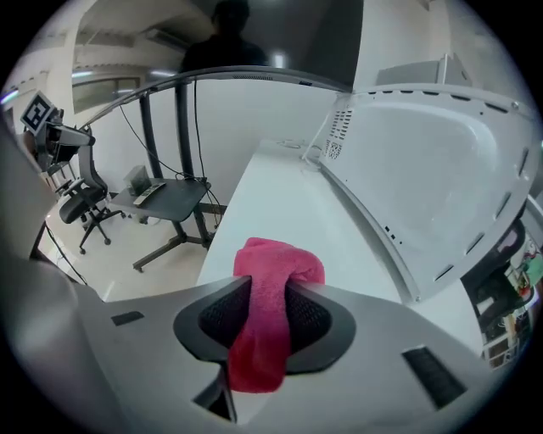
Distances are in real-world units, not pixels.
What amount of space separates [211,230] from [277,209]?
1.061 metres

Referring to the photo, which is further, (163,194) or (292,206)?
(163,194)

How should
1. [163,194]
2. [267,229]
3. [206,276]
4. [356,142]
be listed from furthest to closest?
[163,194], [356,142], [267,229], [206,276]

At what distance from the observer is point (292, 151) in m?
0.593

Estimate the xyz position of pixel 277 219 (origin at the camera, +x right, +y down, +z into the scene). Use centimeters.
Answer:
(1.4, 0.8, 19.0)

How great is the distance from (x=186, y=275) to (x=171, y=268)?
15.0 cm

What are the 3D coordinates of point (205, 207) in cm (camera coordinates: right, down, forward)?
(-65.0, -7.8, 125.2)

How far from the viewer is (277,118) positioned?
71.4 centimetres

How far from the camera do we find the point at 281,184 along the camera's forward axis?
28.2cm

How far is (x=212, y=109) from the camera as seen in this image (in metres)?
0.689

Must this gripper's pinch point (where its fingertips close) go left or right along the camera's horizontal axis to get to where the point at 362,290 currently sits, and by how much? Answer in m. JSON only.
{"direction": "right", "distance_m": 0.117}

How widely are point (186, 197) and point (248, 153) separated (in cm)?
59.2

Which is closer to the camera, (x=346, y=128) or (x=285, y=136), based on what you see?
(x=346, y=128)

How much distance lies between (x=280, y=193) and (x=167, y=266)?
3.543 feet

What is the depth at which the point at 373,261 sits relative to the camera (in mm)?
147

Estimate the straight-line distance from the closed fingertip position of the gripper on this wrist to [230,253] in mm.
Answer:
48

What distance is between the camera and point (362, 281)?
12.5cm

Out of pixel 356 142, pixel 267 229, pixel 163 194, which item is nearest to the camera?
pixel 267 229

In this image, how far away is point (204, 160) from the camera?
930 millimetres

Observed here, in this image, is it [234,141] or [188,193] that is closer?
[188,193]

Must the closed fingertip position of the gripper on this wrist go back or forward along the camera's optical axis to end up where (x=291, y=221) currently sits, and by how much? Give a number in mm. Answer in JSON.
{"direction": "forward", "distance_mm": 85}

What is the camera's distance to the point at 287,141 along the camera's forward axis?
74.8 cm

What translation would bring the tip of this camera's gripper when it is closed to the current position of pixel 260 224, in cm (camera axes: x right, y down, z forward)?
(-0.4, -4.0, 7.2)

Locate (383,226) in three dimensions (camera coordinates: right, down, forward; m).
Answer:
(0.180, 0.019, 0.161)

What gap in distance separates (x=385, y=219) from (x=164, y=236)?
4.842 ft

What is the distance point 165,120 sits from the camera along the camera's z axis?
698 mm

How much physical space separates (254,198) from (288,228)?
85 mm
